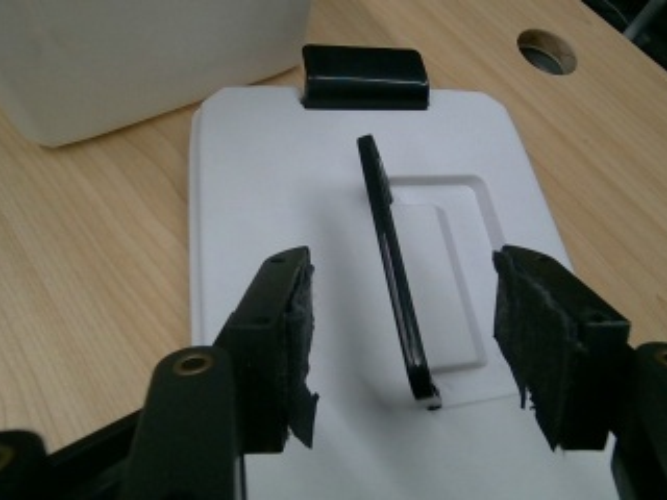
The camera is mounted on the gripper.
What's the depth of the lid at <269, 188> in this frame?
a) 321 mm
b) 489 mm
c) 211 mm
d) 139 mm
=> c
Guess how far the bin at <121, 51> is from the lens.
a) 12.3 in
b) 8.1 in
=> b
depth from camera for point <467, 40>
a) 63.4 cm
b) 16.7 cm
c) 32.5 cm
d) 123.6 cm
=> c
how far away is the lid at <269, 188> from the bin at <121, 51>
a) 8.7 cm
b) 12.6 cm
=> a
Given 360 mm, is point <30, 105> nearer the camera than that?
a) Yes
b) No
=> a
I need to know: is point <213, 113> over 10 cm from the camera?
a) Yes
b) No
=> a
